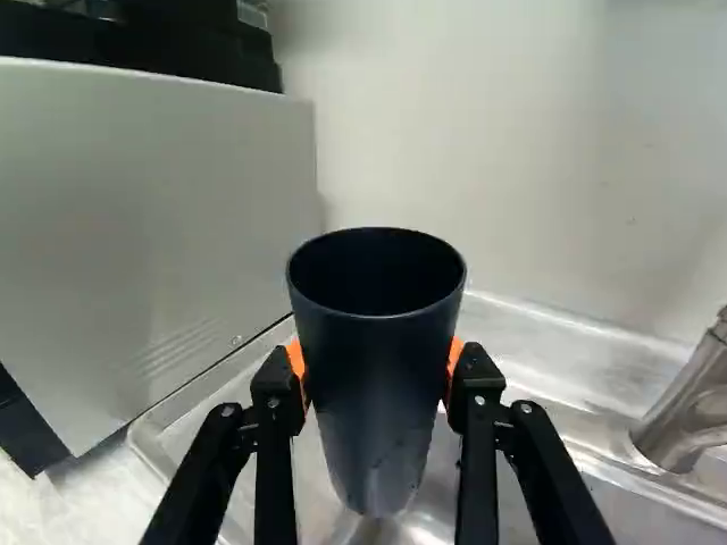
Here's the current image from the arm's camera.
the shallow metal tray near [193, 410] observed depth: 30.5 centimetres.
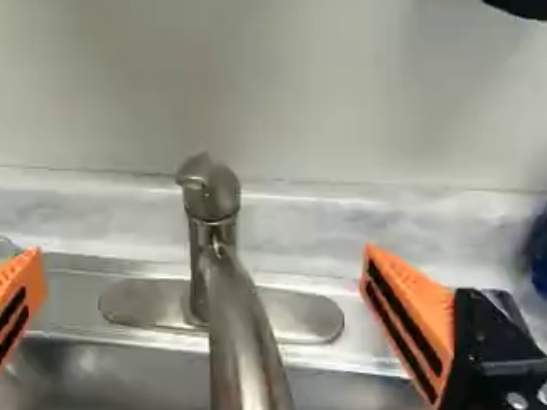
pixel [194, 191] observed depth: 31.3 centimetres.
